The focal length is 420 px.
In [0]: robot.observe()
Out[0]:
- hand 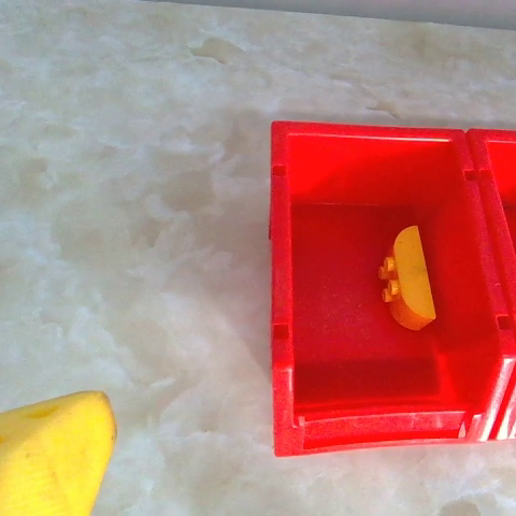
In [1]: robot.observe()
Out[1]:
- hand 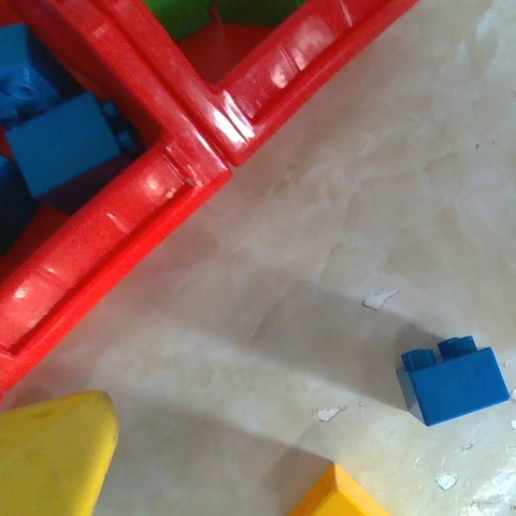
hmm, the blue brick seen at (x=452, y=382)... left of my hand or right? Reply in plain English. Right.
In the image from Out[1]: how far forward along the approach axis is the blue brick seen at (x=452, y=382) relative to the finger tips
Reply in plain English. About 45 millimetres along the axis.
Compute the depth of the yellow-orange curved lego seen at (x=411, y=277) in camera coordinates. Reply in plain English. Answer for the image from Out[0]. Close to 267 millimetres.
